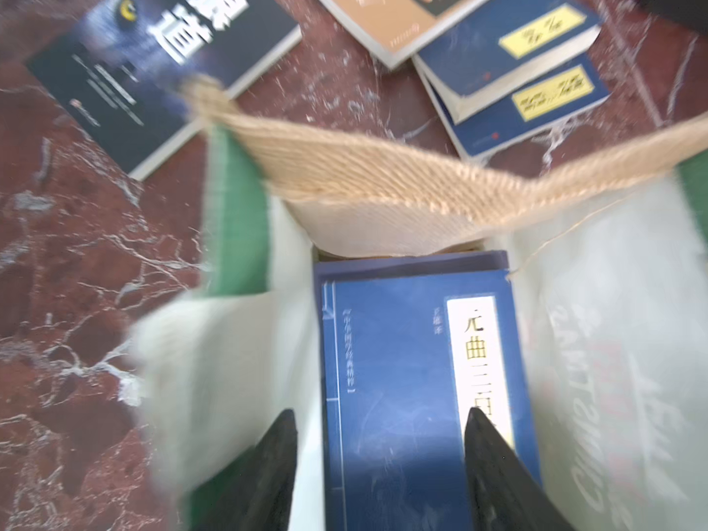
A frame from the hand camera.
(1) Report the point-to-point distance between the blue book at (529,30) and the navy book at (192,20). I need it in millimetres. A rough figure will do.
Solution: 341 mm
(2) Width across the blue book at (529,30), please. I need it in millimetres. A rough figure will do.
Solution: 94 mm
